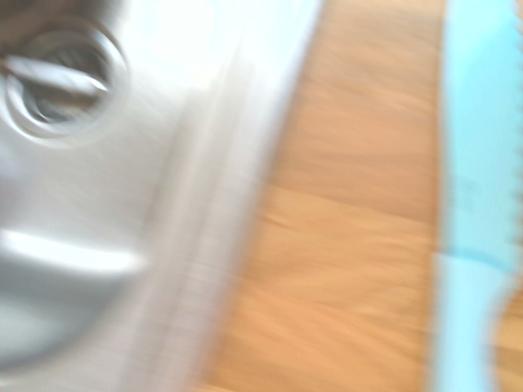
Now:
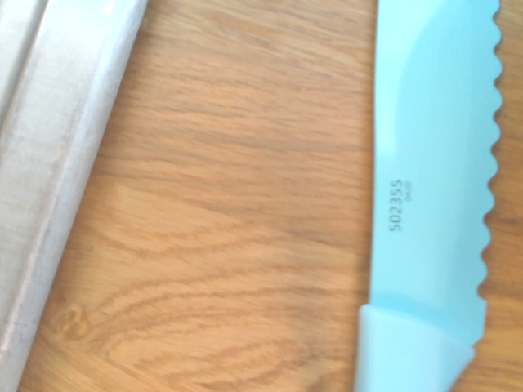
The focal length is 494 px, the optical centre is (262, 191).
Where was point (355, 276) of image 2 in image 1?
[421, 237]
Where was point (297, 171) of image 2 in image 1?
[385, 173]
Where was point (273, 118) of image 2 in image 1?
[369, 140]
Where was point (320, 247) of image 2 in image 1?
[399, 219]
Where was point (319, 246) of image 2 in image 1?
[399, 218]
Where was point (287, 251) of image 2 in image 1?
[379, 222]
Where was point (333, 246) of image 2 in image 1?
[407, 218]
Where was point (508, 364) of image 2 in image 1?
out of view
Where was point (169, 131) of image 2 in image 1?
[306, 150]
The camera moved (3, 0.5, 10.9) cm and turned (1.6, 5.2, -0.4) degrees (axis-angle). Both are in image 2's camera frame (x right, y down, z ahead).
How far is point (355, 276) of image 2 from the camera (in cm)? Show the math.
Match in image 1: (421, 237)
Lens distortion: small
With the camera's turn undone = (421, 237) rotated by (-1.6, -5.2, 0.4) degrees = (373, 251)
Disparity in y = 251 - 276 = -25 px
Pixels from centre = 251 - 191 = 60 px
Depth = (focal length * move down - pixels from centre * move ahead) / disparity = (494 * 0.5 - 60 * 10.9) / (-25) = (247 - 654) / (-25) = -407 / (-25) = 16.3 cm
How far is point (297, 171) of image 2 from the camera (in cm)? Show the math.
Match in image 1: (385, 173)
Lens distortion: small
With the camera's turn undone = (385, 173) rotated by (-1.6, -5.2, 0.4) degrees = (338, 188)
Disparity in x = 338 - 297 = 41 px
Pixels from centre = 338 - 262 = 76 px
Depth = (focal length * move right - pixels from centre * move ahead) / disparity = (494 * 3 - 76 * 10.9) / 41 = (1482 - 828.4) / 41 = 653.6 / 41 = 15.9 cm
